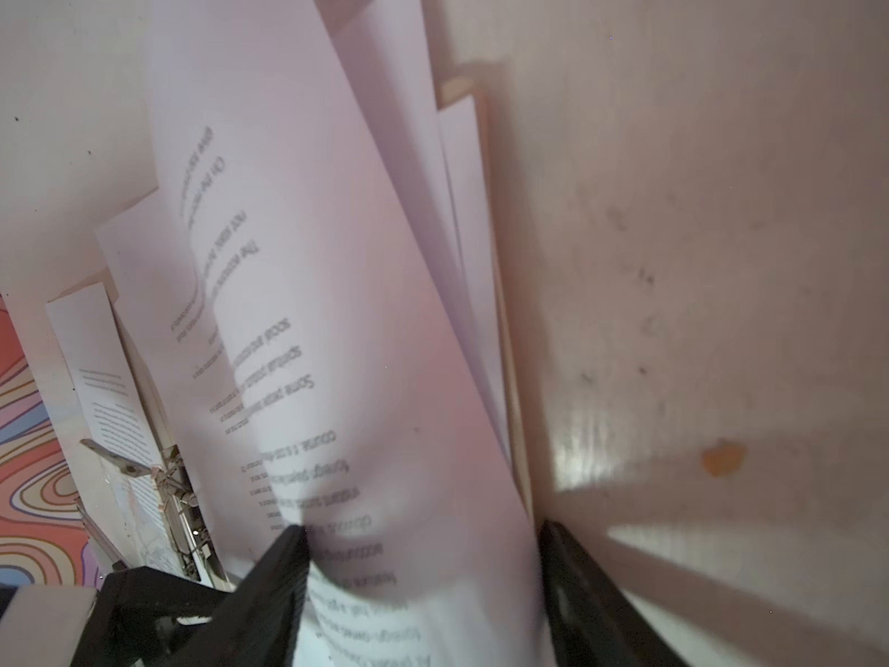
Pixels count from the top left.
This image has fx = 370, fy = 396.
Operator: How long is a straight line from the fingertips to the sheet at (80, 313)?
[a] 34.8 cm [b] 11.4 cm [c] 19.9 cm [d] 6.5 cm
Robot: a
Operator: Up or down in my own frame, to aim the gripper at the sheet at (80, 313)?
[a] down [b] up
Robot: a
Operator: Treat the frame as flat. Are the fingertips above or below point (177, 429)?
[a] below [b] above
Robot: a
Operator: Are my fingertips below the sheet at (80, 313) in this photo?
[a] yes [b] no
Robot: a
